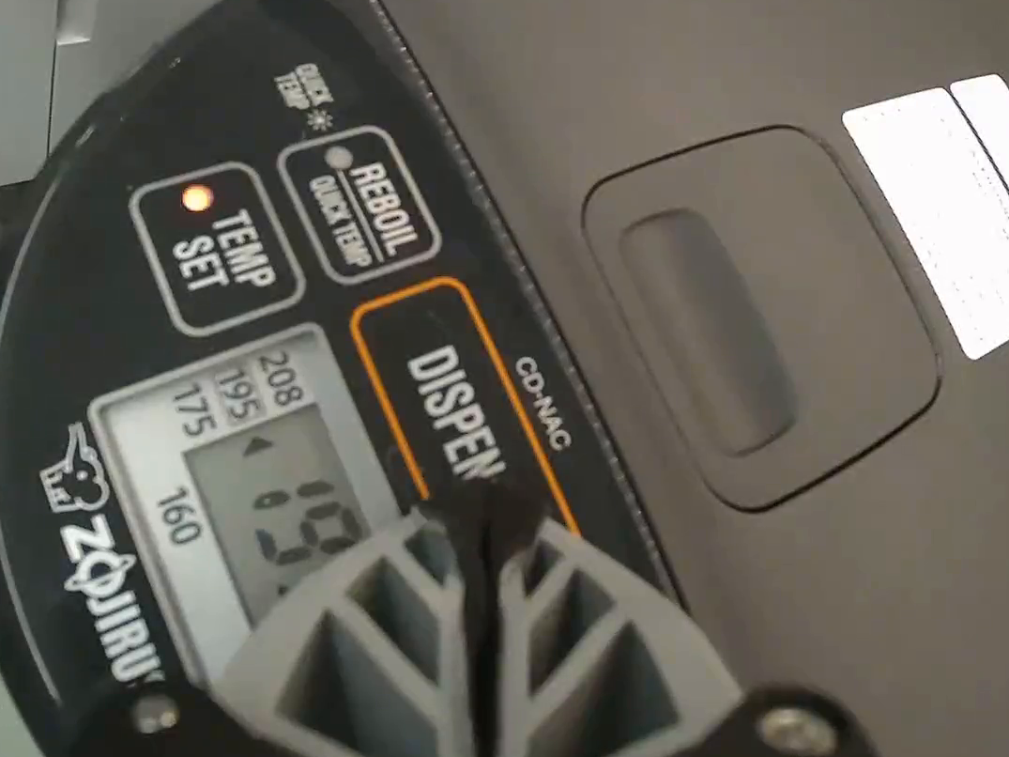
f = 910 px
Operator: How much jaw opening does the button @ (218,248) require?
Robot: 0.7 inches
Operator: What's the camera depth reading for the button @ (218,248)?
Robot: 5.0 inches
